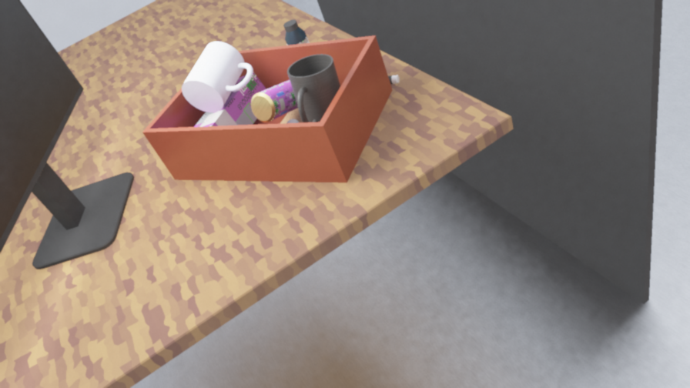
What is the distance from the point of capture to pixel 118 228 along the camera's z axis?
3.485 ft

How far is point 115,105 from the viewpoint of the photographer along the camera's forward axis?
1479 mm

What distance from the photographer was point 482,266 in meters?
1.784

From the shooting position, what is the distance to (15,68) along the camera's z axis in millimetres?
1040

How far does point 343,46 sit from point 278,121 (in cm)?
20.5

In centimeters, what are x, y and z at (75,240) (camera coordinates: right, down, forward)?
(-50.0, 8.6, 106.5)

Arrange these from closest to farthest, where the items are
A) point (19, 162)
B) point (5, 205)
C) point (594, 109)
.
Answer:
point (5, 205), point (19, 162), point (594, 109)

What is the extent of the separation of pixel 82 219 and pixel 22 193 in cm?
16.2

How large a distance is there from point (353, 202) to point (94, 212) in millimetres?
540

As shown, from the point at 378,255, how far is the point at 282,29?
2.736 ft

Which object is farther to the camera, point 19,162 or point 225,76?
point 225,76

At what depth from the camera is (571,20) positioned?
3.839ft

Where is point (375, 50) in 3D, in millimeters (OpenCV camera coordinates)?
(55, -260, 1041)

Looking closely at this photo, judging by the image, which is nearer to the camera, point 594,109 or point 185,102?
point 185,102

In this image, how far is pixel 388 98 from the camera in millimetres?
1098

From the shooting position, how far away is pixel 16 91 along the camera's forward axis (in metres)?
1.022

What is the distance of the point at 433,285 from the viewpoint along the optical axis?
70.56 inches
